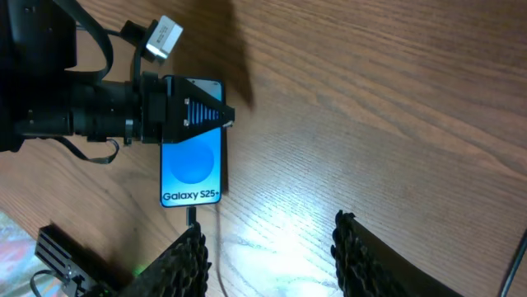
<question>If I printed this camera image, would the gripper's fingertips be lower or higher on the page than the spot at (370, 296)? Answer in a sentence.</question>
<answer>The gripper's fingertips are higher in the camera image.</answer>
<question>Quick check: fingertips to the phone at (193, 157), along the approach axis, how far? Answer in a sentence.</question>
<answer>Along the tool axis, the phone at (193, 157) sits beyond the tool tip by 21.5 cm.</answer>
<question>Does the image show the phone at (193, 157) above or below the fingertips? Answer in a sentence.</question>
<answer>In the image, the phone at (193, 157) is above the fingertips.</answer>
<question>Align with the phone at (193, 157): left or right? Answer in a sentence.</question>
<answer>The side of the gripper that the phone at (193, 157) is on is the left.</answer>
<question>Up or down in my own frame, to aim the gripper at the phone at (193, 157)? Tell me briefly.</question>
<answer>You'd move down.</answer>
